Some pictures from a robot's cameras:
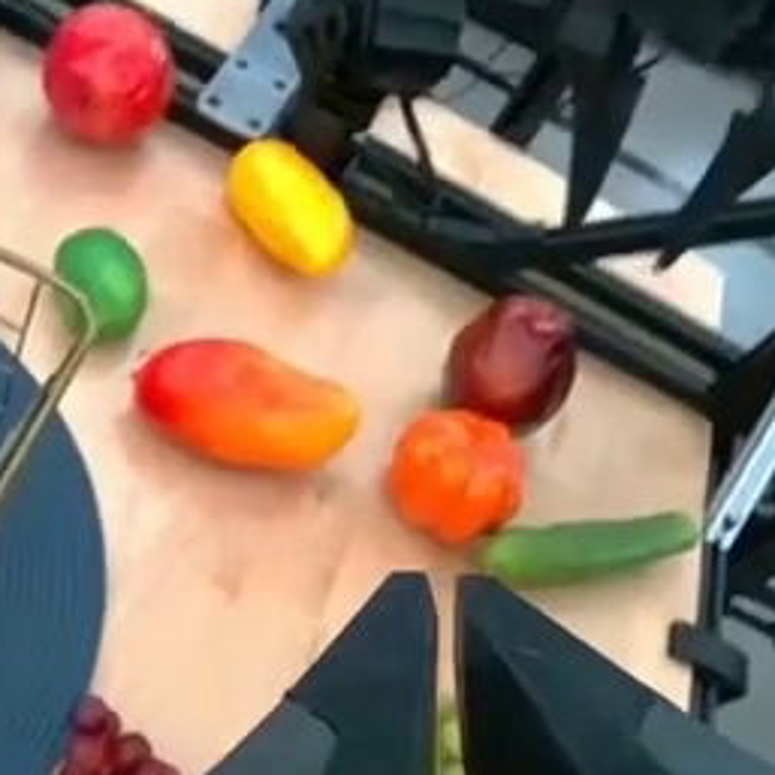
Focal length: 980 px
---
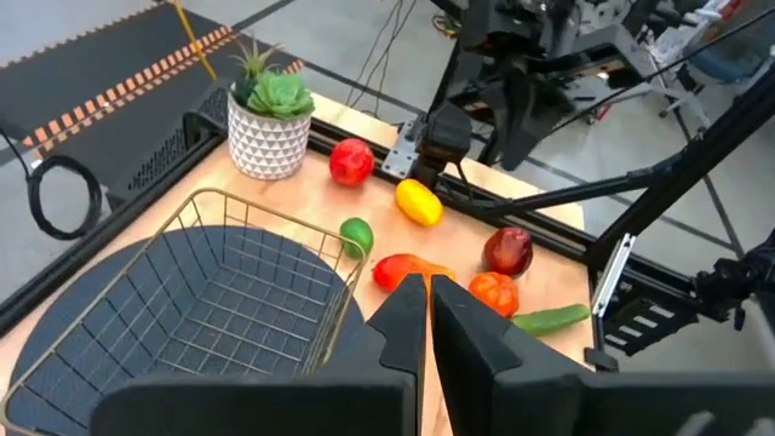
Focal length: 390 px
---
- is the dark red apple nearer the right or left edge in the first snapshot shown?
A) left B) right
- B) right
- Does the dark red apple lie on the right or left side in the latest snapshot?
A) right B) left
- A) right
